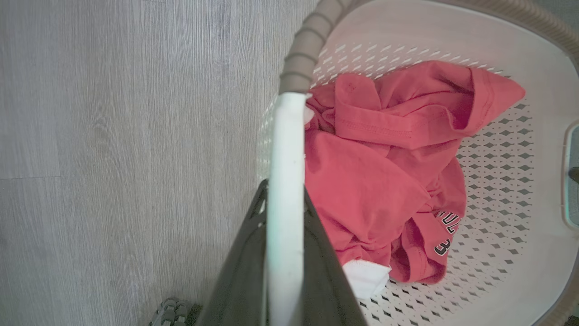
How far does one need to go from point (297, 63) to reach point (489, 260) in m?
0.28

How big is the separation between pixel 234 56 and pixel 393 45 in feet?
1.19

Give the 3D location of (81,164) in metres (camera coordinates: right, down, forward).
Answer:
(-0.359, 0.017, 0.371)

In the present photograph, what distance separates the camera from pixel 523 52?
0.486ft

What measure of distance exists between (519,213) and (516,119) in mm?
95

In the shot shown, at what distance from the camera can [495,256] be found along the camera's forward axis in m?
0.21

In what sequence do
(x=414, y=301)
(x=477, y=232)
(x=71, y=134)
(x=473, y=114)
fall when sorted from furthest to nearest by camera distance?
(x=71, y=134)
(x=477, y=232)
(x=414, y=301)
(x=473, y=114)

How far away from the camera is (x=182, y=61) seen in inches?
16.17

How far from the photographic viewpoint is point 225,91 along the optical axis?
1.442 feet

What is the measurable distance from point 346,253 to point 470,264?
145 millimetres

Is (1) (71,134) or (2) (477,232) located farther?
(1) (71,134)

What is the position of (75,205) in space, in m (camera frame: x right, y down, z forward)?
(-0.373, 0.090, 0.372)

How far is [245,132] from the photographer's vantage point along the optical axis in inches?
18.02

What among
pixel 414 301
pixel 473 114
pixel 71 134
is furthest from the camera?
pixel 71 134

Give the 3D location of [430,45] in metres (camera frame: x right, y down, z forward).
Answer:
(0.102, -0.078, 0.154)

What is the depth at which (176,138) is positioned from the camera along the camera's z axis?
0.42m

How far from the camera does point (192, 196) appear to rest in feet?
1.42

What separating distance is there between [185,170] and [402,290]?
0.39 meters

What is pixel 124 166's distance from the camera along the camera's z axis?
0.39 meters

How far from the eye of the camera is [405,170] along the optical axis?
0.20 metres

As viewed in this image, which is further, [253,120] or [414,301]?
[253,120]

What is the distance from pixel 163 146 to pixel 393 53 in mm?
405
